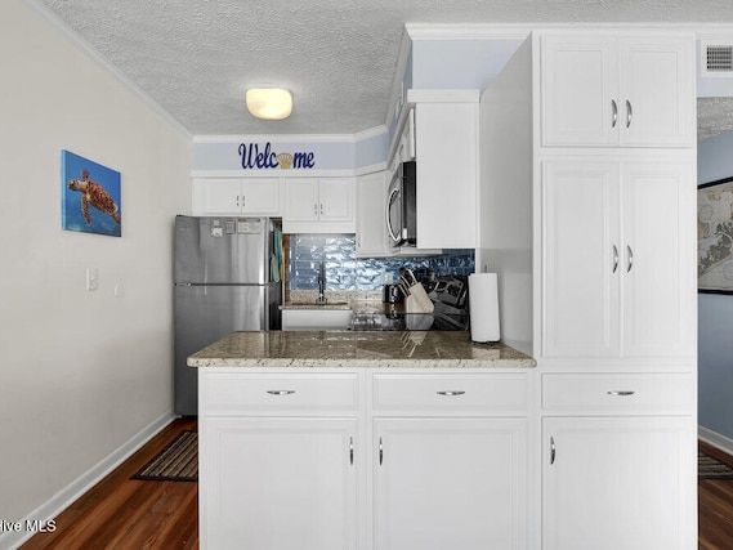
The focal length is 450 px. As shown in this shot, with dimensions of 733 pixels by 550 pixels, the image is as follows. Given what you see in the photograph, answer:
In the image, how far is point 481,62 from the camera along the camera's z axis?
2.32 m

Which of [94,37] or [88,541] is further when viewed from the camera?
[94,37]

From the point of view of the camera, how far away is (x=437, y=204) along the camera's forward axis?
220 centimetres

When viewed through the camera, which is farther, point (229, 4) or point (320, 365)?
point (229, 4)

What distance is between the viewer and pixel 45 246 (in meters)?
2.07

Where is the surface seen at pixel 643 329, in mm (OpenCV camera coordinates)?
(1009, 198, 1664)

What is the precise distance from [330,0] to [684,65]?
4.83 ft

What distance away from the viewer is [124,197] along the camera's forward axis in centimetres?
285

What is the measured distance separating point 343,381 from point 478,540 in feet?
2.45

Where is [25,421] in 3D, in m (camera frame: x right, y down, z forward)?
(-1.51, 0.65, 1.92)

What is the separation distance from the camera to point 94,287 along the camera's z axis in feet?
8.10

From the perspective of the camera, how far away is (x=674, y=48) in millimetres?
1671

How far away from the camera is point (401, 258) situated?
14.3 feet

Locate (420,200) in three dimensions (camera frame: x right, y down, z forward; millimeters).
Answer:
(263, -366, 2196)

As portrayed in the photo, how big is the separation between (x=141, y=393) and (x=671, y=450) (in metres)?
3.00

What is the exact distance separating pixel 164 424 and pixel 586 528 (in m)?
2.94

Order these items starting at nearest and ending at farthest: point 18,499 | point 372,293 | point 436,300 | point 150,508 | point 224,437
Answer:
point 224,437, point 18,499, point 150,508, point 436,300, point 372,293

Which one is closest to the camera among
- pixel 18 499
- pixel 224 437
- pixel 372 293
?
pixel 224 437

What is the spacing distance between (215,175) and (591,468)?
11.8ft

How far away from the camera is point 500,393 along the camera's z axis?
163 cm

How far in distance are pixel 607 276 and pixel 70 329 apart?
2.49 meters

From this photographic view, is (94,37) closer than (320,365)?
No

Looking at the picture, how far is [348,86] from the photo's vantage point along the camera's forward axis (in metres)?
3.03
